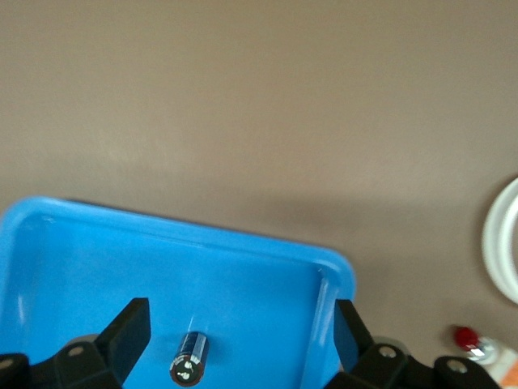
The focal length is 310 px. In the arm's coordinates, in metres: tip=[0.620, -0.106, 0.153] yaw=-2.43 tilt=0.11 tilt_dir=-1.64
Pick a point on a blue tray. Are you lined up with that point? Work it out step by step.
Blue tray: pixel (242, 267)
Spot straight below the gripper: (240, 256)
Error right in the picture ≈ 0.002 m
Error up in the picture ≈ -0.012 m
Picture right, in the arm's axes = (cos(yaw), sin(yaw)) = (cos(-2.43), sin(-2.43)) = (-0.757, -0.653)
Picture up, in the arm's axes = (-sin(yaw), cos(yaw)) = (0.653, -0.757)
Move = error right * picture right + error up * picture up = 0.002 * (-0.757, -0.653) + (-0.012) * (0.653, -0.757) = (-0.009, 0.008) m
New position = tip + move = (0.620, -0.106) + (-0.009, 0.008) = (0.611, -0.098) m
Distance to move = sqrt((-0.009)^2 + 0.008^2) = 0.012 m
Lined up (within 0.02 m)? 0.012 < 0.02, so yes
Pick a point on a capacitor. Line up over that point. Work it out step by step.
Capacitor: pixel (188, 357)
Spot straight below the gripper: (240, 256)
Error right in the picture ≈ -0.048 m
Error up in the picture ≈ -0.080 m
Picture right, in the arm's axes = (cos(yaw), sin(yaw)) = (cos(-2.43), sin(-2.43)) = (-0.757, -0.653)
Picture up, in the arm's axes = (-sin(yaw), cos(yaw)) = (0.653, -0.757)
Move = error right * picture right + error up * picture up = -0.048 * (-0.757, -0.653) + (-0.080) * (0.653, -0.757) = (-0.016, 0.092) m
New position = tip + move = (0.620, -0.106) + (-0.016, 0.092) = (0.604, -0.014) m
Distance to move = sqrt((-0.016)^2 + 0.092^2) = 0.093 m
Lined up before moving (within 0.02 m)? 0.093 >= 0.02, so no
